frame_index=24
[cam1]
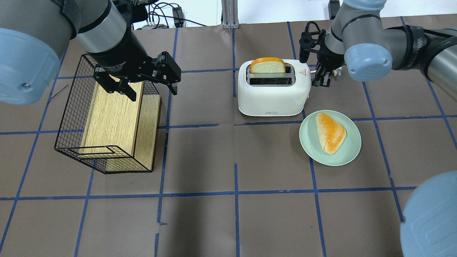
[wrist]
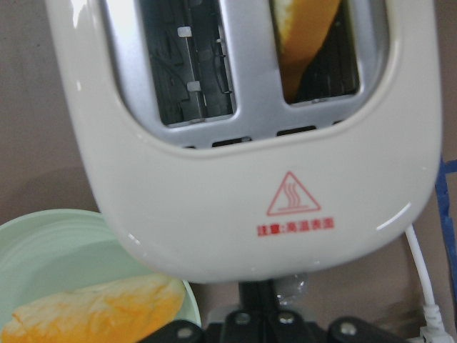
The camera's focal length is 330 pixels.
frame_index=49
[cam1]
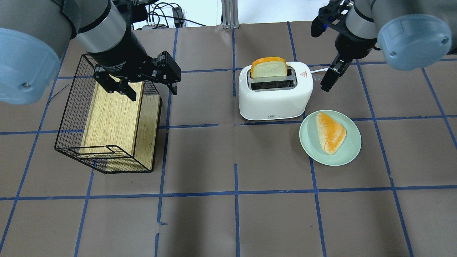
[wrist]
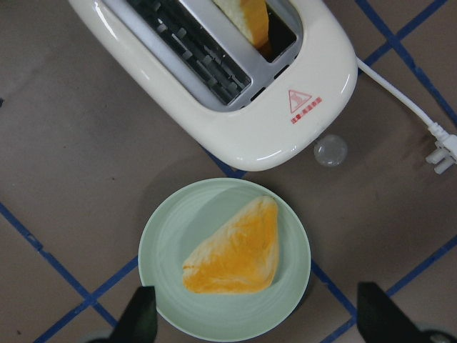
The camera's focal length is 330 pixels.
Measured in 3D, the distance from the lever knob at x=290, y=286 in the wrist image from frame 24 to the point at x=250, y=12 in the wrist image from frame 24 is twelve centimetres.
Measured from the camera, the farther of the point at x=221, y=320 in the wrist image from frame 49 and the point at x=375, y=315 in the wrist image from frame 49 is the point at x=221, y=320 in the wrist image from frame 49.
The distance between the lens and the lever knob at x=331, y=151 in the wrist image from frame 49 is thirty-eight centimetres.
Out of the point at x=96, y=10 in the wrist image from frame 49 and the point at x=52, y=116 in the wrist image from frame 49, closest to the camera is the point at x=96, y=10 in the wrist image from frame 49.
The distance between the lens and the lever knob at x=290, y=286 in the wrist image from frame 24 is fifteen centimetres.
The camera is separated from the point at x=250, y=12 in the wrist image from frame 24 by eleven centimetres.
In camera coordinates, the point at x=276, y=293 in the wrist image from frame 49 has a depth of forty centimetres.
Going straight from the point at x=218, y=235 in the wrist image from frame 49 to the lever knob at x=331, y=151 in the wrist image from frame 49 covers sixteen centimetres.
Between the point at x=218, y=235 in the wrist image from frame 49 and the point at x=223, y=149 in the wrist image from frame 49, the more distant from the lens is the point at x=218, y=235 in the wrist image from frame 49.
